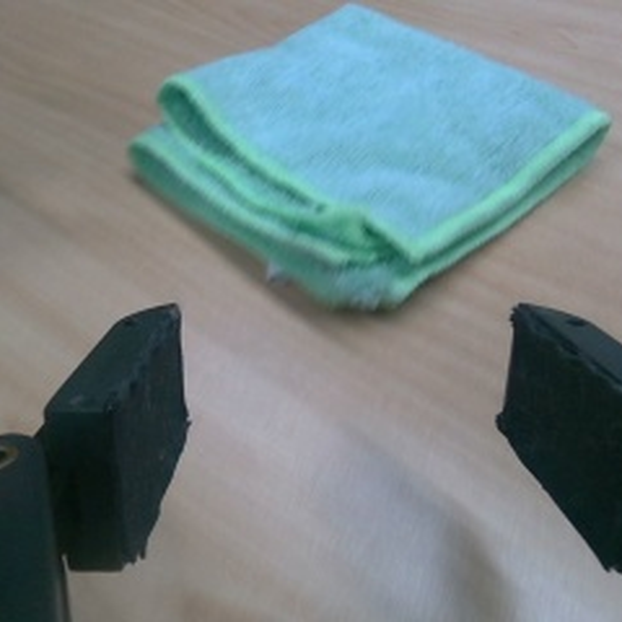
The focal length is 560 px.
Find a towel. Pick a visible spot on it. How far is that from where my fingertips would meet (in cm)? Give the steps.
Where the fingertips would meet: at (341, 353), depth ≈ 11.2 cm
Towel: at (353, 146), depth ≈ 19.9 cm
Forward = object depth − fingertip depth = 19.9 − 11.2 = 8.7 cm
Right of the fingertips ≈ 1.2 cm
Down from the fingertips ≈ -6.7 cm
Total distance = √(forward² + right² + down²) = √(8.7² + 1.2² + (-6.7)²) = 11.0 cm
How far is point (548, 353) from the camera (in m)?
0.084
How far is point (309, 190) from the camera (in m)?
0.182
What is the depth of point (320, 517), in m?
0.131
